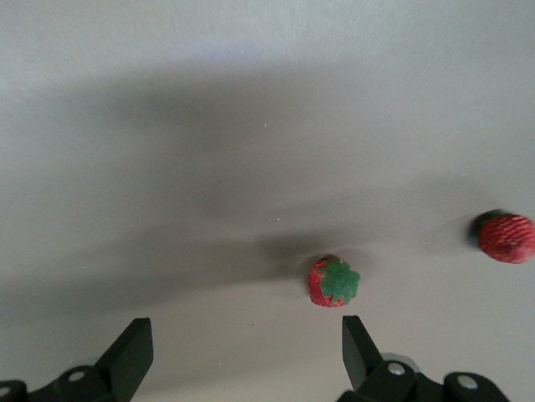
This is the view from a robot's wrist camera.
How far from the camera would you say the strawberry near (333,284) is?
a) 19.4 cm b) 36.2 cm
a) 19.4 cm
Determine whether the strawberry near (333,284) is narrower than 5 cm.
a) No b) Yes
b) Yes
